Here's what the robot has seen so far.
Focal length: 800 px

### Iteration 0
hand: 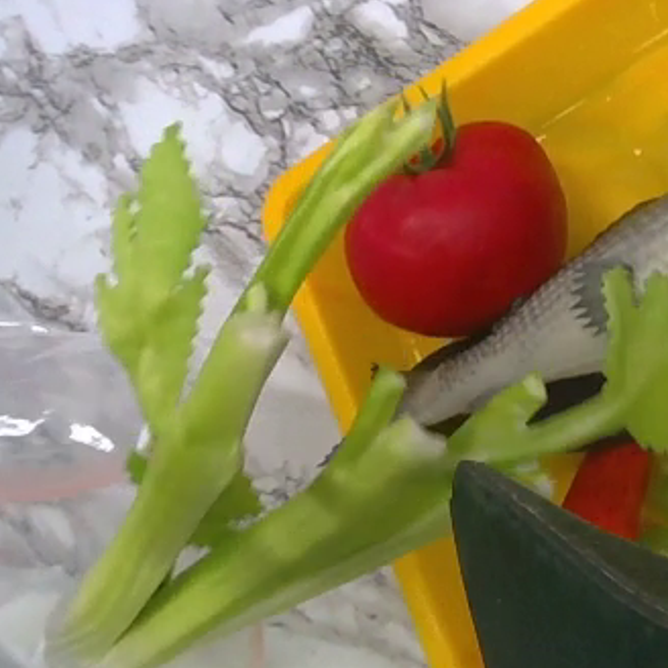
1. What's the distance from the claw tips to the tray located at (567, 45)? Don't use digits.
twenty-two centimetres

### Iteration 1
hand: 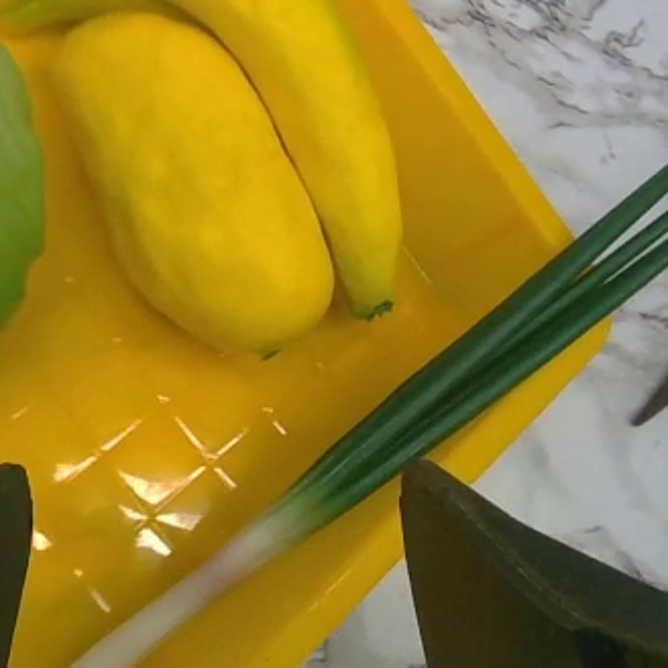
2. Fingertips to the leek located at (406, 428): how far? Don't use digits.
eleven centimetres
